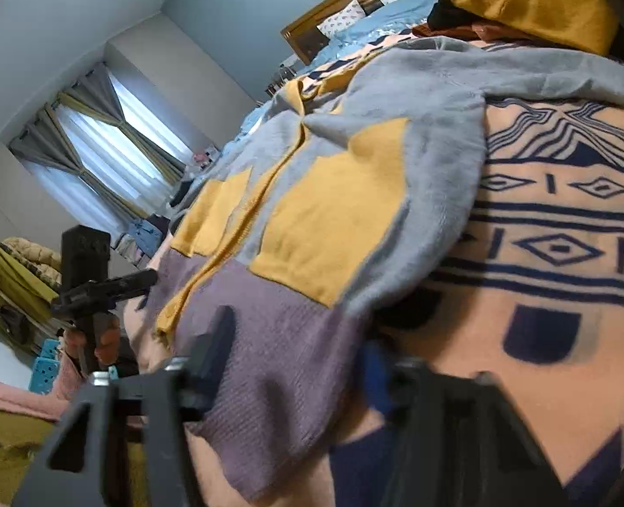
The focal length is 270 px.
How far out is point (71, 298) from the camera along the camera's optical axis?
19.3cm

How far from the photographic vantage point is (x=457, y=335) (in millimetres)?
90

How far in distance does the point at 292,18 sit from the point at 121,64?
1769 millimetres

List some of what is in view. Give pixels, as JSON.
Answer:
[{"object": "mustard garment", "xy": [530, 8]}]

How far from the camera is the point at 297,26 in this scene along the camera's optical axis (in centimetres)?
169.2

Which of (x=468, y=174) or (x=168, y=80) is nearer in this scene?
(x=468, y=174)

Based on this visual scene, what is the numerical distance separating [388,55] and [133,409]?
350 mm

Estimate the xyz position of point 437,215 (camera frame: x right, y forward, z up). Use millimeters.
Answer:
(53, 102, 15)

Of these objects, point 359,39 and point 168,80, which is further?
point 168,80

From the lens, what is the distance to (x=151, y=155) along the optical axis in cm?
217.9

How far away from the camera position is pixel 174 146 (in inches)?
94.18

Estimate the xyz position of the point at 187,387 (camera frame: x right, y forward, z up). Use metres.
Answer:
(-0.041, 0.074, -0.046)

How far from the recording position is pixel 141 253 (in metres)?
1.903

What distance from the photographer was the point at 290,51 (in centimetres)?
200.4

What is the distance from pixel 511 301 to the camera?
3.20 inches

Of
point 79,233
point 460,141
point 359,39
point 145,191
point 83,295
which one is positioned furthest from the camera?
point 145,191

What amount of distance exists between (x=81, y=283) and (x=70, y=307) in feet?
0.154

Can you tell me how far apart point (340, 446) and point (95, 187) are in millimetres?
2712
